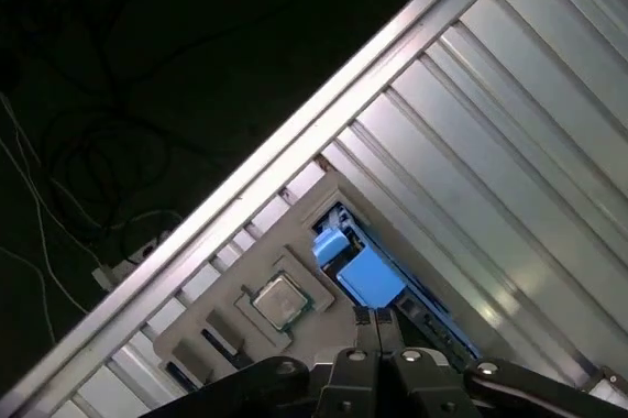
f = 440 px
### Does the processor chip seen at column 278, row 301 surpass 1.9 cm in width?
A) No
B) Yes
B) Yes

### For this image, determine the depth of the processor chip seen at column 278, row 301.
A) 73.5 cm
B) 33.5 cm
B) 33.5 cm

